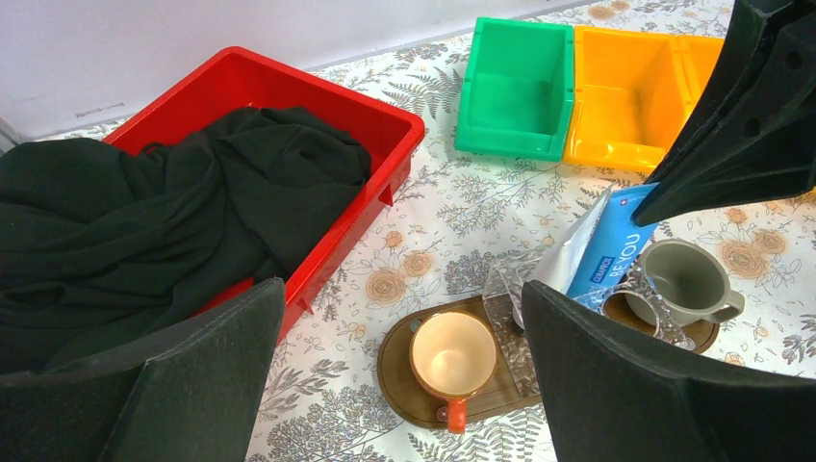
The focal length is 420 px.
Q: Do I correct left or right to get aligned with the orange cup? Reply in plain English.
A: It's right for the orange cup.
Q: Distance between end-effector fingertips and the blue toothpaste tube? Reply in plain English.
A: About 170 mm.
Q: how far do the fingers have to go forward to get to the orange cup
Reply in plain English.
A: I'd say 52 mm.
